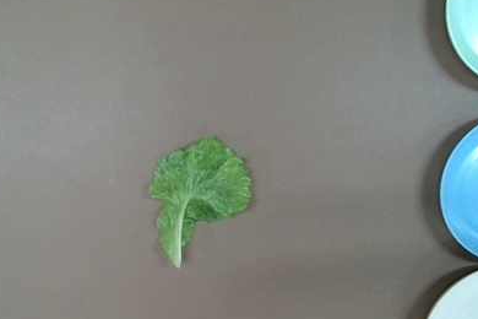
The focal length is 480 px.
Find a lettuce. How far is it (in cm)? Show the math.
Location: (200, 180)
Endpoints: (157, 224), (235, 155)
Apparent size = √((235 − 157)² + (224 − 155)²) = 104 px
Real size ≈ 13.8 cm
Depth = focal length × real size ÷ apparent size = 480 × 13.8 ÷ 104 = 63.7 cm
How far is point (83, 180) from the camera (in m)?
0.637
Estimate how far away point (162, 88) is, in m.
0.619
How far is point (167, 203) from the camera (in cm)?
63.6
